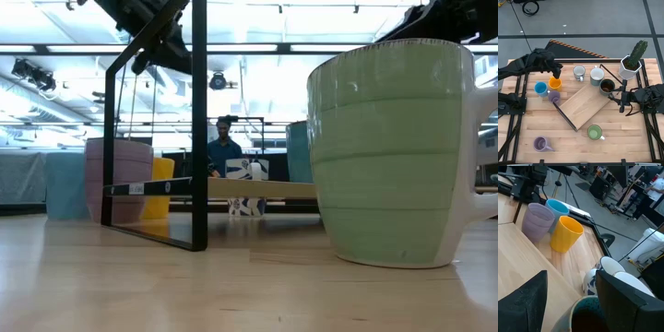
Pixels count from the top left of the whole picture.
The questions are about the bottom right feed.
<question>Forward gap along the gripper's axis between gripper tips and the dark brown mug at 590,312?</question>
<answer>7.7 centimeters</answer>
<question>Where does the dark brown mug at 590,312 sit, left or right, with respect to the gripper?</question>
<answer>right</answer>
